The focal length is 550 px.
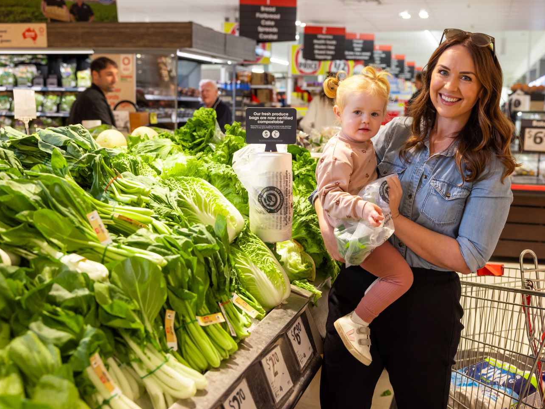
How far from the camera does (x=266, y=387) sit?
4.91 feet

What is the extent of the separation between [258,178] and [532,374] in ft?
3.79

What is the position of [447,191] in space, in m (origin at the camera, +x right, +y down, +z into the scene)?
(0.56, -0.04, 1.75)

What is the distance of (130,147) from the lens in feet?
9.34

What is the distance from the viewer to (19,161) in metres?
1.58

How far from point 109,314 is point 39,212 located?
0.28 m

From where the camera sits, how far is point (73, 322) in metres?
1.02

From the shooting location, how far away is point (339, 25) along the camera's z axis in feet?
49.9

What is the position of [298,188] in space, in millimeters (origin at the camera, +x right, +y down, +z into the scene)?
(121, -72, 2549)

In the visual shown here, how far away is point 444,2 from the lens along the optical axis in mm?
11794

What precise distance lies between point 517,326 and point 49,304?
185cm

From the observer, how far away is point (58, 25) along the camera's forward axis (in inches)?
265

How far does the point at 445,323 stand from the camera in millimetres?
1794

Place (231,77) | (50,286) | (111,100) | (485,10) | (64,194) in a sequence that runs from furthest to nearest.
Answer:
(485,10) > (231,77) > (111,100) > (64,194) > (50,286)

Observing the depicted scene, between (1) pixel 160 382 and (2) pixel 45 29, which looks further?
(2) pixel 45 29

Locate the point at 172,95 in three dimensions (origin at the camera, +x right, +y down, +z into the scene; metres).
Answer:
(-1.20, -1.31, 6.65)

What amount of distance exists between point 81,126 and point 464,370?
196cm

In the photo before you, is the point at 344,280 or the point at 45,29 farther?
the point at 45,29

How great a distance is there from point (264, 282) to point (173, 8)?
1294cm

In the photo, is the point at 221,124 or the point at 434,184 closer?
the point at 434,184

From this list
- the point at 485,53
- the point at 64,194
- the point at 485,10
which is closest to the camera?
the point at 64,194

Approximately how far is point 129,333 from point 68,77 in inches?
288

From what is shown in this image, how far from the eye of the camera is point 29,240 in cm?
121
